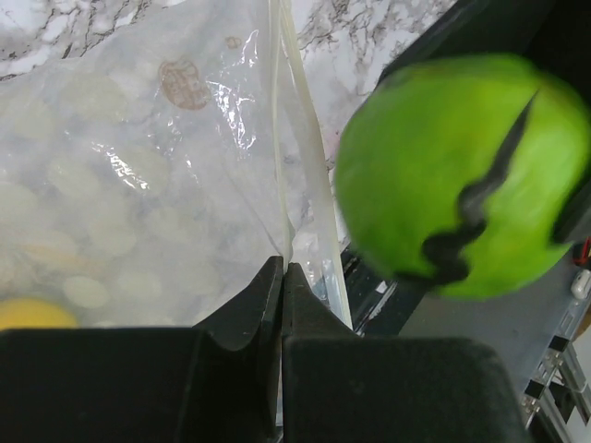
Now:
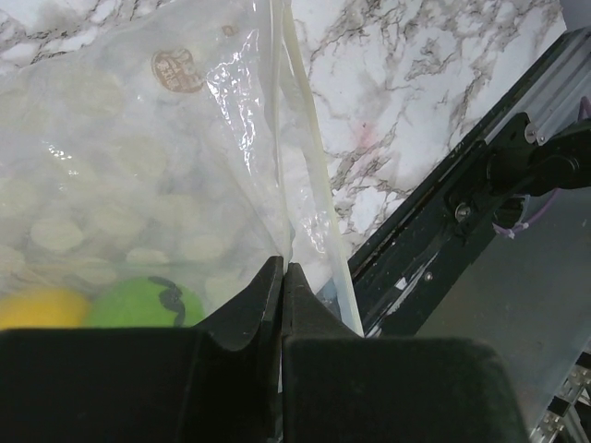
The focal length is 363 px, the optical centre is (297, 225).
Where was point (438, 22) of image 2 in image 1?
[405, 25]
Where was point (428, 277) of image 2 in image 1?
hidden
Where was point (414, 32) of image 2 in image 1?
[382, 36]
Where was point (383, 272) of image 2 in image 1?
[363, 278]
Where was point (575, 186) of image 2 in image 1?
moved
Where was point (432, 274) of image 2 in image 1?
hidden
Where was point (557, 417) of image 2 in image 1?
[533, 400]
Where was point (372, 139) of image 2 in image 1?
hidden
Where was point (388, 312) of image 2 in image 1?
[370, 316]
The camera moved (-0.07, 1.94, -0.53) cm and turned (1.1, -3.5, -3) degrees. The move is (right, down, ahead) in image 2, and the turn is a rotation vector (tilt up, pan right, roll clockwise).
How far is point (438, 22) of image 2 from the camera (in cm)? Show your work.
Match in image 1: (405, 25)
Lens distortion: small
With the camera's turn undone = (405, 25) rotated by (-1.1, 3.5, 3) degrees = (439, 36)
Disparity in y = 36 - 22 = 14 px
Pixels from centre = 36 - 225 = -189 px
Depth = (focal length * move down - pixels from centre * move ahead) / disparity = (363 * 1.94 - (-189) * (-0.53)) / 14 = (704.22 - 100.17) / 14 = 604.05 / 14 = 43.1 cm
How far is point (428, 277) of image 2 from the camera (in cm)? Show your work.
Match in image 1: hidden, so can't triangulate
Estimated depth: about 47.1 cm
